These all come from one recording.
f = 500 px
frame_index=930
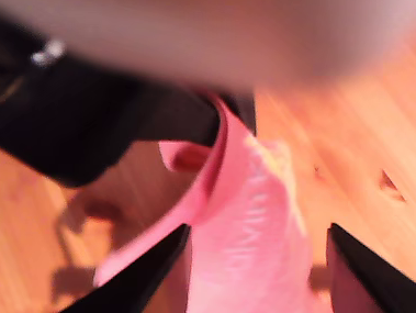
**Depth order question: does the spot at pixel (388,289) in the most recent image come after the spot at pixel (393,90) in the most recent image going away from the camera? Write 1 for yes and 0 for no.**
0

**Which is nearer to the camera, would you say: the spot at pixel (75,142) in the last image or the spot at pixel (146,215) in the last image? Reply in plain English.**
The closer one is the spot at pixel (75,142) in the last image.

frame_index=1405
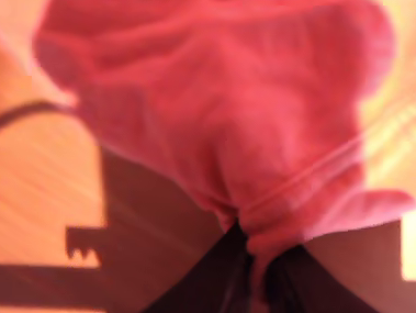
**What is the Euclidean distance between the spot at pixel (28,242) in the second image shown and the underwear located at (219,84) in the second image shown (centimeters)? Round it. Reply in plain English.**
Roughly 7 cm.

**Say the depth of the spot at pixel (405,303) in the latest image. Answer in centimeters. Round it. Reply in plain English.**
Somewhere near 13 cm.

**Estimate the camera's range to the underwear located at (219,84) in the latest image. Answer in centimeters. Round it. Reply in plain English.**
Looks like 13 cm.

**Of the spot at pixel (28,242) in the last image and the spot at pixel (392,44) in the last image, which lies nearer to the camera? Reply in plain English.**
I'd say the spot at pixel (392,44) in the last image.

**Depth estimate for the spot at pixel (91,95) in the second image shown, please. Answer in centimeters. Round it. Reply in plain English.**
Around 14 cm.

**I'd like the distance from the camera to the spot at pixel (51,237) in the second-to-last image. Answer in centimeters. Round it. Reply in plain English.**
38 cm, roughly.

